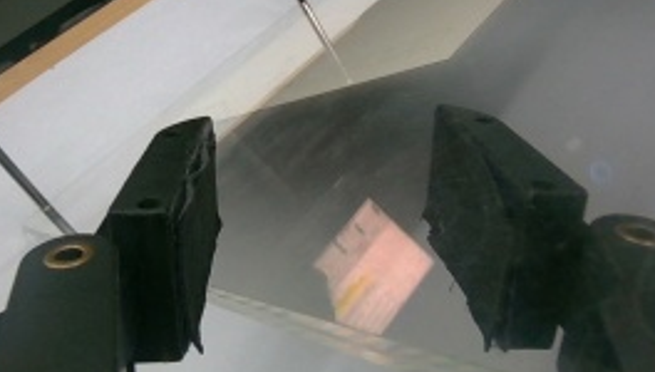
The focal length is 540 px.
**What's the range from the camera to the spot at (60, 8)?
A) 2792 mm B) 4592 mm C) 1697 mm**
C

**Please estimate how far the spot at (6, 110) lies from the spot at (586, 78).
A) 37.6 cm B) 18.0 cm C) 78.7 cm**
A

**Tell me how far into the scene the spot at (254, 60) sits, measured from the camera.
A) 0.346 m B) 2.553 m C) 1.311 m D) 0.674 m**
A

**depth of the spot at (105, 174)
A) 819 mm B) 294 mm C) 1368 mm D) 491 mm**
B

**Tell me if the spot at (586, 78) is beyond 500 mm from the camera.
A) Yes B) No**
B

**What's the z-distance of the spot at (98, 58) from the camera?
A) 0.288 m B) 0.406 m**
B

